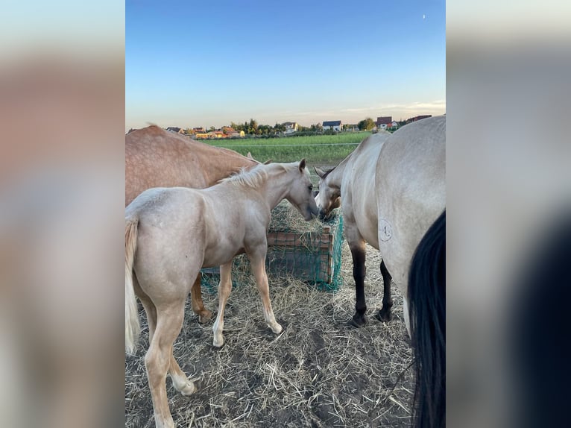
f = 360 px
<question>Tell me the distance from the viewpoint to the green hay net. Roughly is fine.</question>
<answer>That's 3.2 m.</answer>
